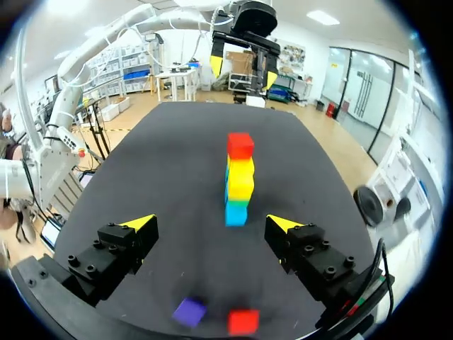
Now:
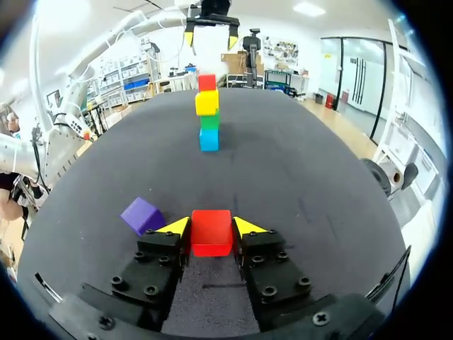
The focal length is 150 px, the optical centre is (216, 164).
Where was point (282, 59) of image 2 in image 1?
[287, 63]
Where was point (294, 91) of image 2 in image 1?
[296, 96]
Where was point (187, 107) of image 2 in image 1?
[198, 137]
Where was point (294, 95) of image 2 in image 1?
[296, 100]
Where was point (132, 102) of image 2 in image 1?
[131, 92]
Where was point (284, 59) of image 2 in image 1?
[289, 63]
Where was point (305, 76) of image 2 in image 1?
[309, 82]
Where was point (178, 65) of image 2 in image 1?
[181, 60]
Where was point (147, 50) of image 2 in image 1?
[151, 41]
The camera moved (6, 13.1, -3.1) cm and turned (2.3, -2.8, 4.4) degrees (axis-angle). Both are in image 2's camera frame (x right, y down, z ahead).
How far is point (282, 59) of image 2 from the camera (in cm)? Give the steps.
Same point in image 1: (287, 63)
Lens distortion: too large to triangulate
Depth ≈ 331.0 cm
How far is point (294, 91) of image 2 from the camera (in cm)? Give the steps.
Same point in image 1: (296, 96)
Lens distortion: too large to triangulate
Depth ≈ 358.2 cm
